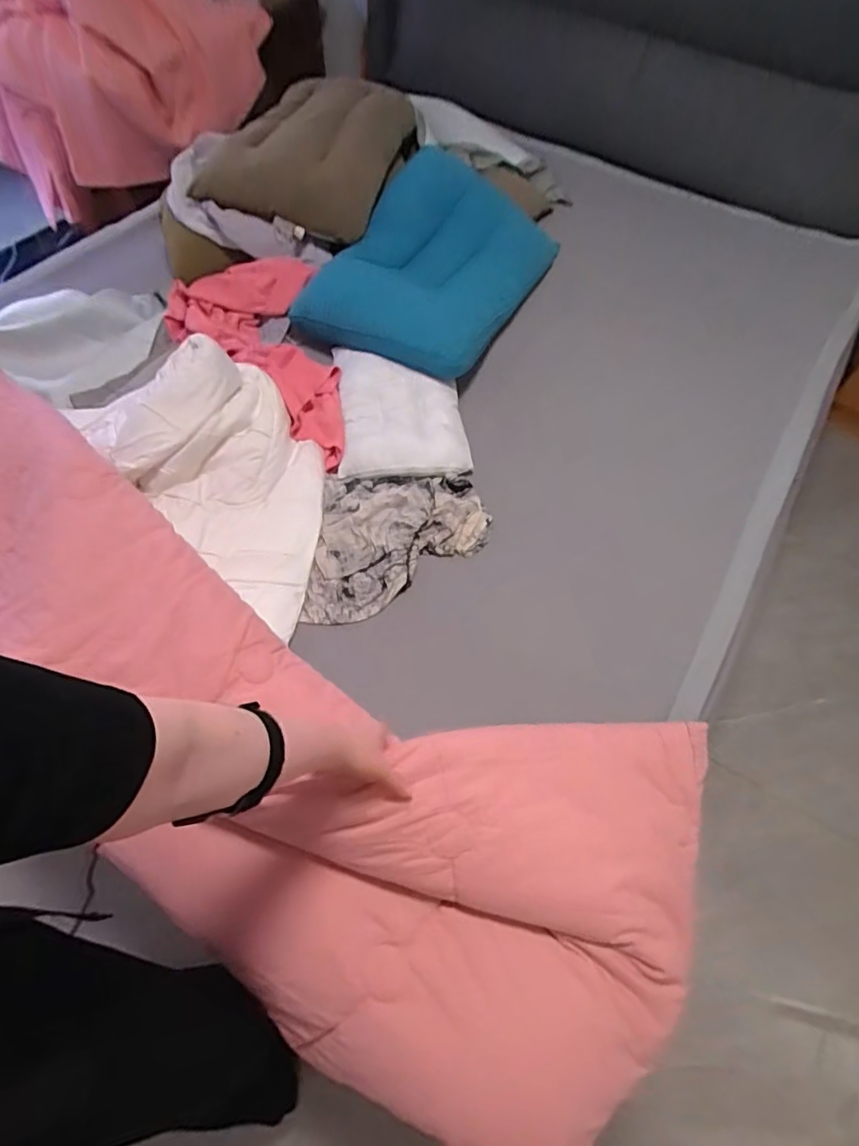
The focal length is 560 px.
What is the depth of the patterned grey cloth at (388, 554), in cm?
103.8
